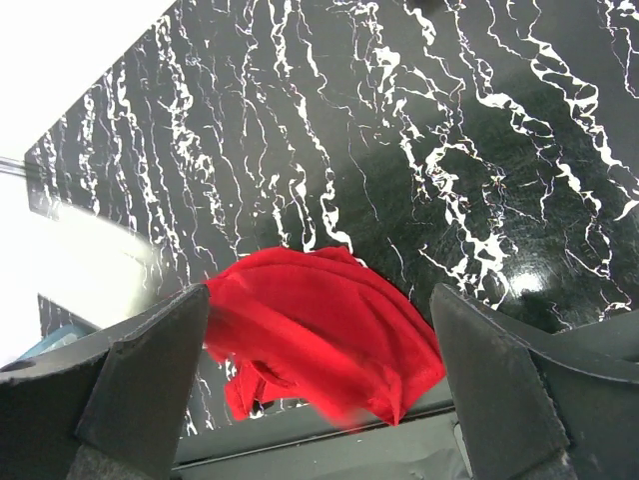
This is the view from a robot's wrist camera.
What margin of depth does the point at [180, 326] have over the point at [72, 372]?
Answer:
4.9 centimeters.
does the point at [433, 242] sit further than 80 centimeters away from the lens
Write 1 for yes and 0 for no.
Answer:
0
Distance from camera to the point at [587, 55] minus distance to the point at [568, 385]: what is it?
Answer:
29.3 centimeters.
